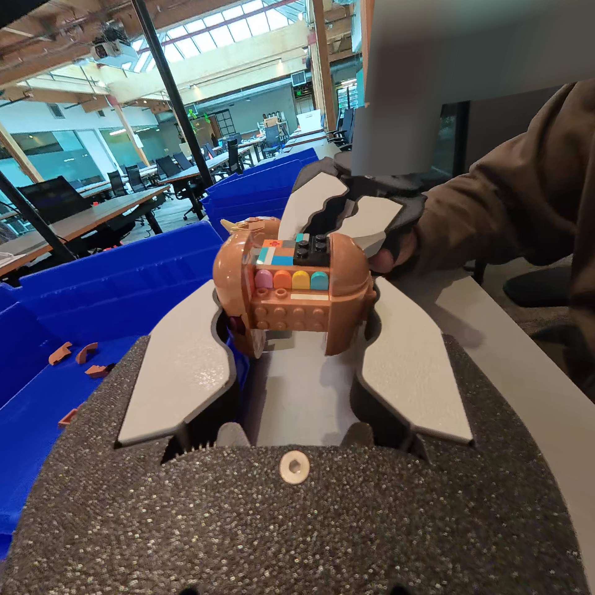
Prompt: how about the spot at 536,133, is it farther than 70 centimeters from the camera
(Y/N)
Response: N

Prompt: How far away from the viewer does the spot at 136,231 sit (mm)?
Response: That's 4640 millimeters.

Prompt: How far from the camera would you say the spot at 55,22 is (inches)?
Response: 163 inches, roughly.

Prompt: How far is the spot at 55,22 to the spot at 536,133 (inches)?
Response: I get 286 inches.

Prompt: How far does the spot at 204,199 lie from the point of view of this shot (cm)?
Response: Roughly 72 centimeters from the viewpoint.

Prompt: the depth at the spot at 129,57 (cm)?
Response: 455 centimeters from the camera.

